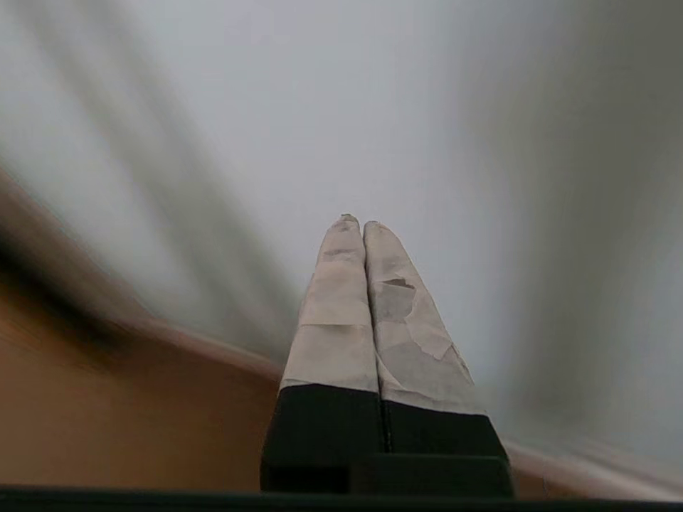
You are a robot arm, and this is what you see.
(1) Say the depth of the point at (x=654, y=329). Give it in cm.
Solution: 37.6 cm
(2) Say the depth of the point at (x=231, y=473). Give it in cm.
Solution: 84.5 cm
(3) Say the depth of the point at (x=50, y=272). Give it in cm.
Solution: 82.9 cm
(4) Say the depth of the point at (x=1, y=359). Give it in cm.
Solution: 108.4 cm
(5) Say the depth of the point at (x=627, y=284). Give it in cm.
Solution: 34.4 cm
